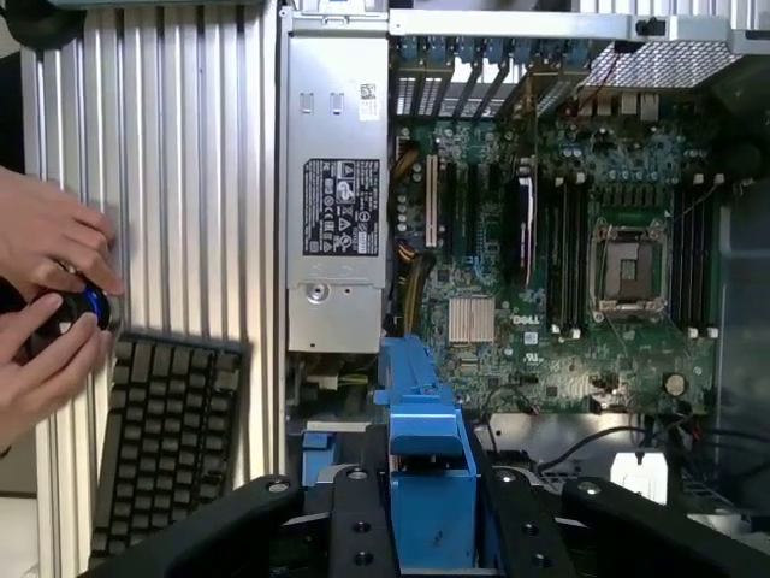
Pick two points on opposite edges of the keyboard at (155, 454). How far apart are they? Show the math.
Physical size ≈ 12.3 cm
Opposite edges: (103, 449), (231, 463)
Size in the image = √((231 − 103)² + (463 − 449)²) = 129 px
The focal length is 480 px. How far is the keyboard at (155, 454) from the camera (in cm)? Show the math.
Depth = focal length × physical size ÷ size in the image = 480 × 12.3 ÷ 129 = 45.8 cm
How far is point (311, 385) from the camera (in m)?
0.352
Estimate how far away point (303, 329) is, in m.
0.320
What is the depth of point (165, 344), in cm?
46.0
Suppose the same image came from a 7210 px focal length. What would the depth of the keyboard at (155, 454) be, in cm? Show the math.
Depth = focal length × physical size ÷ size in the image = 7210 × 12.3 ÷ 129 = 687.5 cm
